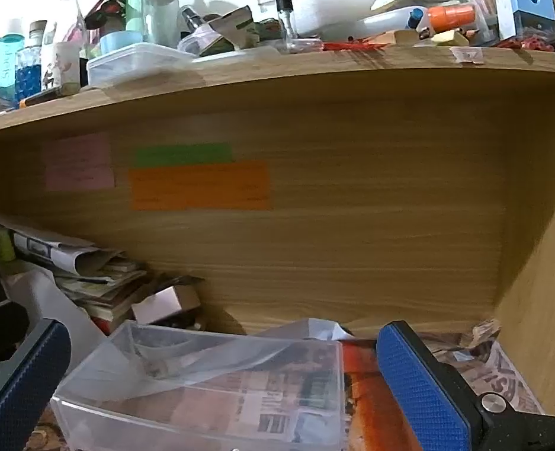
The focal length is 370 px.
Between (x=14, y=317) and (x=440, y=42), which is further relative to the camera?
(x=440, y=42)

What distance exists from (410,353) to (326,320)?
41.0cm

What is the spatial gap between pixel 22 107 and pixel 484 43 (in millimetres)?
409

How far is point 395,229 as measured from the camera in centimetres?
45.4

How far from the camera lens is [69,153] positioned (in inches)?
19.96

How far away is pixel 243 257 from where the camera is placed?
19.67 inches

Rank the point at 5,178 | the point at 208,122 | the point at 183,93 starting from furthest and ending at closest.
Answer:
the point at 5,178
the point at 208,122
the point at 183,93

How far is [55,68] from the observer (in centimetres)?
28.5

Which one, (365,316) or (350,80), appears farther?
(365,316)

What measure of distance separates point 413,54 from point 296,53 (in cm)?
7.9

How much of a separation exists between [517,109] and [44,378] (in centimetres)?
48.2

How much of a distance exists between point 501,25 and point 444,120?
6.21 inches

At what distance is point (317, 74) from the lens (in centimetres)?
23.1

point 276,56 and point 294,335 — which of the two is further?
point 294,335

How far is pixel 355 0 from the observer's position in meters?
0.266

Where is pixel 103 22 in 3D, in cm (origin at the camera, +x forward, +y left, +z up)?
(38.4, 21.7, 26.9)

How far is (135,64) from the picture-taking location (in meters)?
0.225

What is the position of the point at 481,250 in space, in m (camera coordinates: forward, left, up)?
(0.436, -0.276, -0.034)

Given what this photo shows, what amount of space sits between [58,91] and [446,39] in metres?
0.305

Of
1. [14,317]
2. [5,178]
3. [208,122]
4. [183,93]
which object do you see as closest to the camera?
[14,317]

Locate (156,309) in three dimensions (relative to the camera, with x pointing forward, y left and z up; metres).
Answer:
(0.455, 0.158, -0.111)

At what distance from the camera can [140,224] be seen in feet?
1.692

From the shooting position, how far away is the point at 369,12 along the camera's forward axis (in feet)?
0.902
